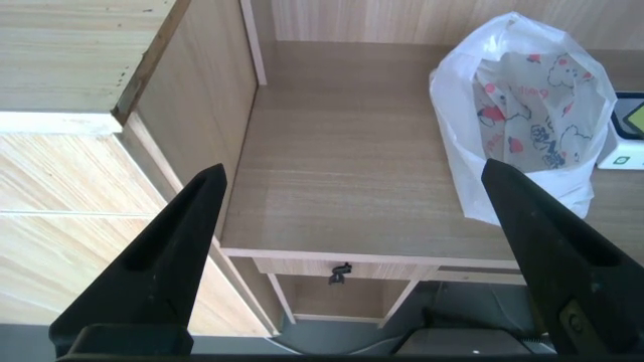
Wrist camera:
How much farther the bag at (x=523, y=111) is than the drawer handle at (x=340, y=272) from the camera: 85mm.
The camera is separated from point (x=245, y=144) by 531mm.
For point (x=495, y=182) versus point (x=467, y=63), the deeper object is point (x=467, y=63).
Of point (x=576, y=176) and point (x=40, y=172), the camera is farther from point (x=576, y=176).
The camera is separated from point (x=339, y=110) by 574mm.
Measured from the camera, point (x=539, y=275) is 95mm away.
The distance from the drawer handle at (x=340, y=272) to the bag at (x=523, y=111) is 402mm.
